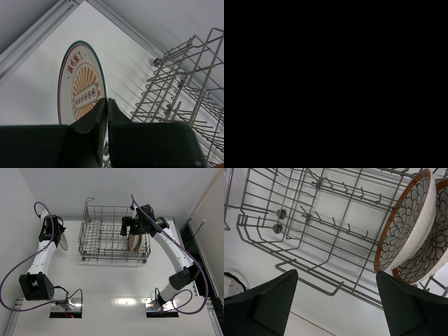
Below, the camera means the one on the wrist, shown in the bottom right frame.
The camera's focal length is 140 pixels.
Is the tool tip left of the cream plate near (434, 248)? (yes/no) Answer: yes
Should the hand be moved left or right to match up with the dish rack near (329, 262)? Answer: left
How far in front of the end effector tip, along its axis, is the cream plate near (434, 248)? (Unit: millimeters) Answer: 88
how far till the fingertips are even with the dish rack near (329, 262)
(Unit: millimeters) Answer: 195
